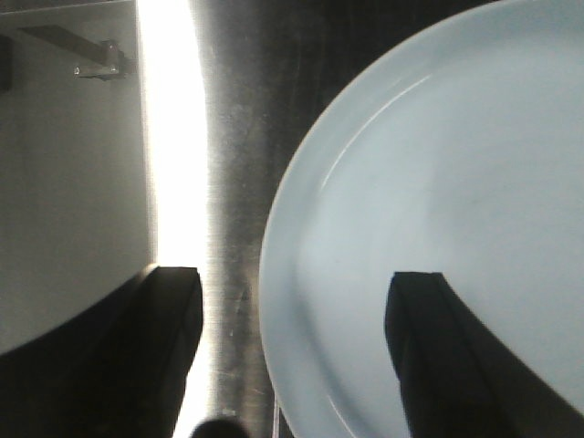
Guess how far the spot at 356,381 is from the lens. (in centimetres)

Approximately 16.7 centimeters

Guess how far the spot at 448,158 is from the lens. (in centimetres)

Approximately 15.9 centimeters

Guess how far the spot at 334,385 is from the lens. (in centimetres)

Approximately 16.6 centimeters

Guess how far the spot at 198,280 is from the lens. (in centimetres)

Approximately 11.0 centimeters

